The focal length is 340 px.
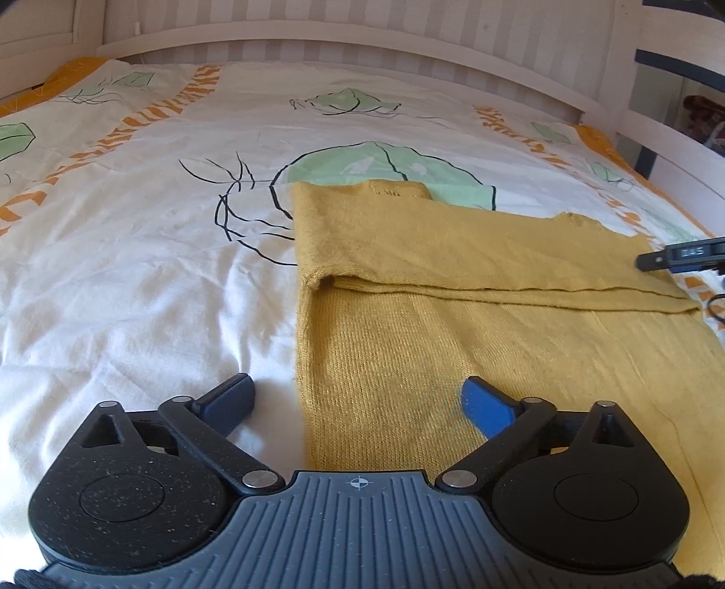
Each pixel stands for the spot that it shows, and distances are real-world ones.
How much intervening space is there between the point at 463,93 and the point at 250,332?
3.461 ft

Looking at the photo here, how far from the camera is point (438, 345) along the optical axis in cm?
15.1

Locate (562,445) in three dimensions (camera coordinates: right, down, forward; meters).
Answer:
(0.061, 0.043, 0.081)

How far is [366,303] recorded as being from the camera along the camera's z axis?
16.7cm

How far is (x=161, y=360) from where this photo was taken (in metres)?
0.124

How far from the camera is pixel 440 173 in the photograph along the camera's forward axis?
1.152 ft

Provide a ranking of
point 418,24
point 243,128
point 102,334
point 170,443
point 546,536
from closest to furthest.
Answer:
1. point 546,536
2. point 170,443
3. point 102,334
4. point 243,128
5. point 418,24

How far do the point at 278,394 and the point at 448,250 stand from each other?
5.56 inches

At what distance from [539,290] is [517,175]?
0.923 feet

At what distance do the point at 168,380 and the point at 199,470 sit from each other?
0.072 metres

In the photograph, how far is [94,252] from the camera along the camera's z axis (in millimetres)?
169

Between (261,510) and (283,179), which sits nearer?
(261,510)

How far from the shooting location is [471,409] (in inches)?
4.59

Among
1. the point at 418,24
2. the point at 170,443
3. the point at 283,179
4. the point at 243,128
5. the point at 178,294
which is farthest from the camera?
the point at 418,24

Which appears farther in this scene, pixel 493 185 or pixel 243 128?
pixel 243 128

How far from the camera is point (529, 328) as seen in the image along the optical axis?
0.548ft

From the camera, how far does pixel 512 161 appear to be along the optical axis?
1.471ft

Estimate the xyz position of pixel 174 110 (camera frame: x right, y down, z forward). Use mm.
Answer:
(-349, -367, 493)

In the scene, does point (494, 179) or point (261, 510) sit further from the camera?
point (494, 179)

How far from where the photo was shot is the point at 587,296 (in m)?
0.195

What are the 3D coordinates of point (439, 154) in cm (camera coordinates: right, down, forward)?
(10.9, -19.8, 40.9)

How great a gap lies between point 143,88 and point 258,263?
771mm

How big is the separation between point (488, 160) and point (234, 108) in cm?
45.4
